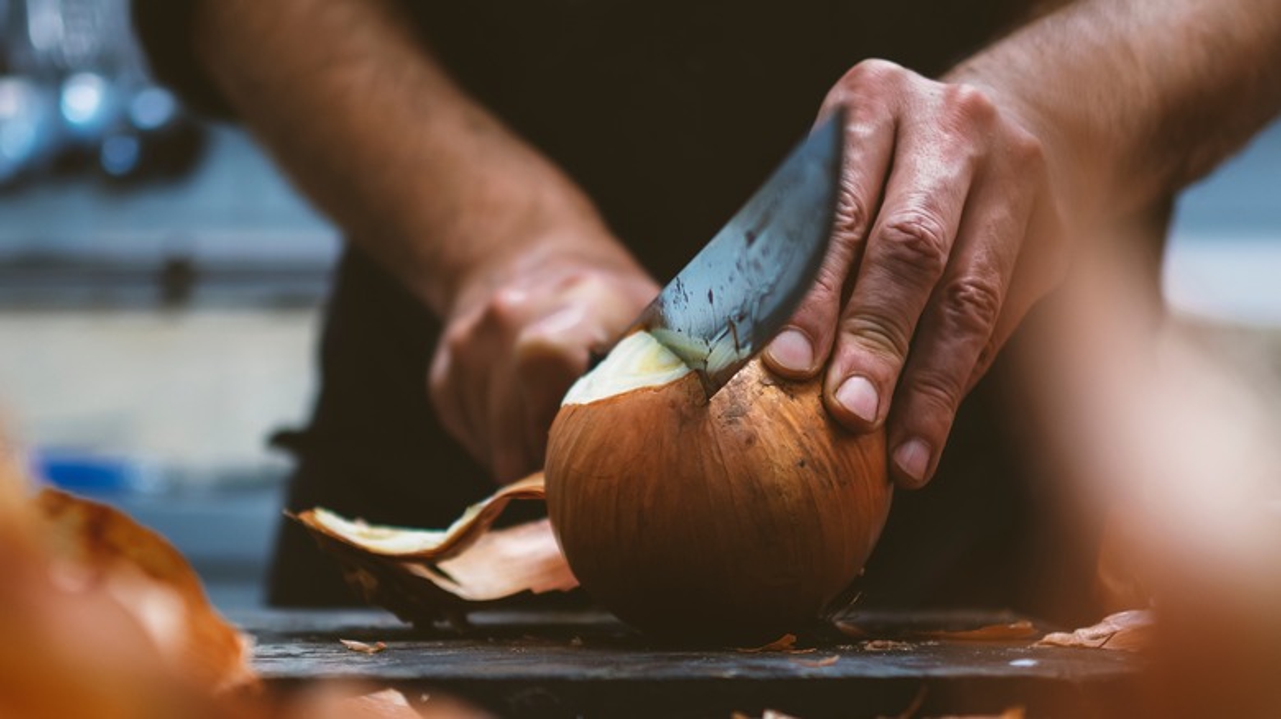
Operator: Give me the range from the camera to the spot at pixel [1158, 73].
(a) 140.7 cm
(b) 82.2 cm
Robot: b
Operator: What's the camera's distance to the brown onion at pixel [710, 498]?
(a) 34.1 cm
(b) 109.8 cm
(c) 197.1 cm
(d) 61.2 cm
Robot: d
Operator: How far is the brown onion at pixel [710, 498] from the knife at pixel [754, 266]?
(a) 7.9 cm
(b) 3.8 cm
Robot: a
Operator: Which one is more in the foreground, the spot at pixel [1035, 235] or the spot at pixel [711, 371]?
(a) the spot at pixel [711, 371]
(b) the spot at pixel [1035, 235]
Robot: a
Operator: distance from camera to the knife?
(a) 199.5 cm
(b) 106.6 cm
(c) 57.0 cm
Robot: c
Operator: Say the depth of the spot at pixel [1178, 56].
(a) 83.3 cm
(b) 141.5 cm
Robot: a
Operator: Distance of the spot at pixel [1178, 56] relative to the spot at pixel [1035, 235]?
(a) 7.3 cm
(b) 33.7 cm
(c) 72.1 cm
(d) 15.7 cm
Robot: d
